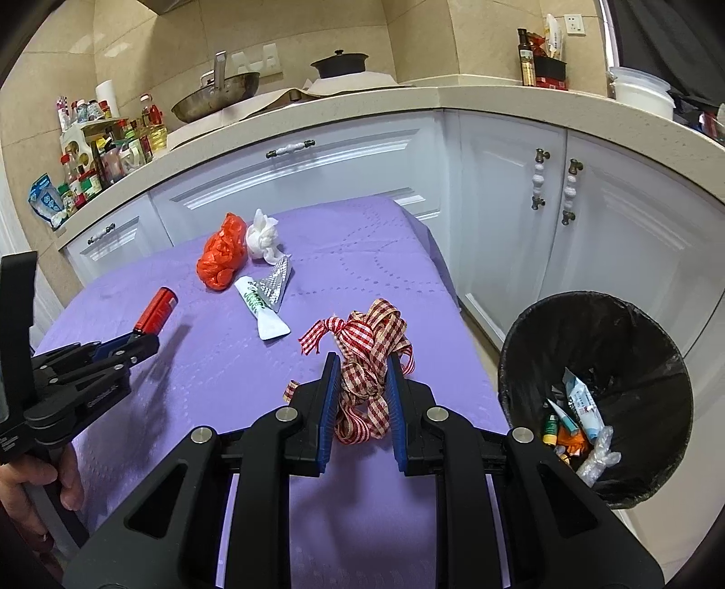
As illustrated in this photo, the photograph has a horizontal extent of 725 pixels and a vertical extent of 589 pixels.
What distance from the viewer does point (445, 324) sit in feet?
0.65

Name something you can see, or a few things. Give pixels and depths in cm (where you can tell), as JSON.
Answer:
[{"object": "checked ribbon", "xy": [369, 357], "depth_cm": 11.6}, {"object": "black bin", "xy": [597, 407]}]

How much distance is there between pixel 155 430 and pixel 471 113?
0.77 m

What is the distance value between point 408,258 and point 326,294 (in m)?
0.09

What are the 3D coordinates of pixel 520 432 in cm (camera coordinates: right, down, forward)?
(4.6, 4.1, 6.5)

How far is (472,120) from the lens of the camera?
534 millimetres

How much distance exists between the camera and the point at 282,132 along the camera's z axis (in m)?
0.55

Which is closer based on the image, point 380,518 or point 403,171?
point 380,518

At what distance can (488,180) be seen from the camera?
0.58 m

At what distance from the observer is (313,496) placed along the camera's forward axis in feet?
0.38

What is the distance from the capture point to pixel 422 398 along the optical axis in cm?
8.8

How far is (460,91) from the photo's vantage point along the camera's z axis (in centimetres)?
49.3

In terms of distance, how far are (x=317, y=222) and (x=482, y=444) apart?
34.7cm

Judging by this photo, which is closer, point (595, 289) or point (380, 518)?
point (380, 518)

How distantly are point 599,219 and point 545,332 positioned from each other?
0.23 metres

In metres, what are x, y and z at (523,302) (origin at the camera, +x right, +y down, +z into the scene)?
(0.388, 0.023, 0.603)

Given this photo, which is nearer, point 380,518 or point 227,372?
point 380,518

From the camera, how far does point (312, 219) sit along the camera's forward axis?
38.1 centimetres
